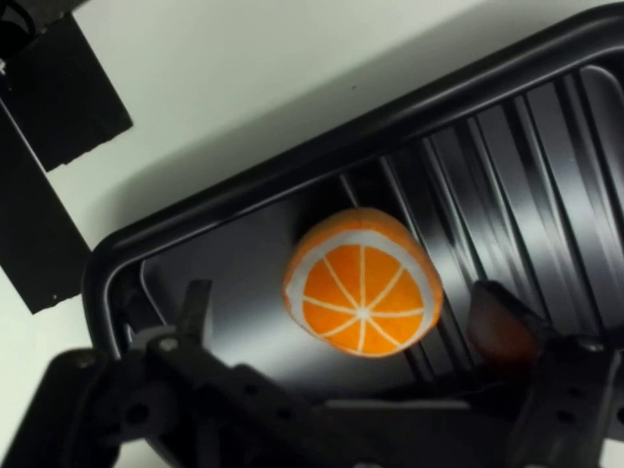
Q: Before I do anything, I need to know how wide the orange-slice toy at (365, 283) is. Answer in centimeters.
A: Roughly 5.6 cm.
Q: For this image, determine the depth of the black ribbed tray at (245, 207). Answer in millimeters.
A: Roughly 179 mm.
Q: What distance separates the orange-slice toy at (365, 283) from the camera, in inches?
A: Roughly 6.5 in.
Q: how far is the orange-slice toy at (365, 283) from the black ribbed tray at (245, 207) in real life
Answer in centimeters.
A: Roughly 5.2 cm.
